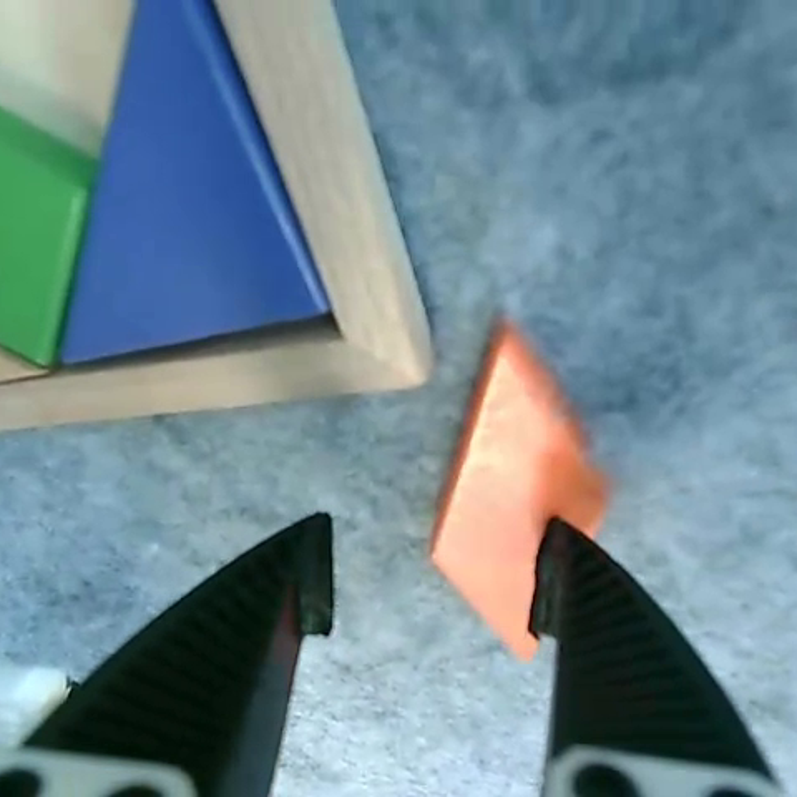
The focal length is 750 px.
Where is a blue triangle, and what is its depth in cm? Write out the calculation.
Location: (193, 201)
Opposite edges: (130, 33), (196, 341)
Size in the image = √((196 - 130)² + (341 - 33)²) = 315 px
True size ≈ 4.1 cm
Distance from the camera = focal length · true size / size in the image = 750 · 4.1 / 315 = 9.8 cm
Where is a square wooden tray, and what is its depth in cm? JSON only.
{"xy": [334, 201], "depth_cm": 9.4}
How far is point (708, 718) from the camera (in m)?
0.083
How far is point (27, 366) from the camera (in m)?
0.122
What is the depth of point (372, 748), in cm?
19.5
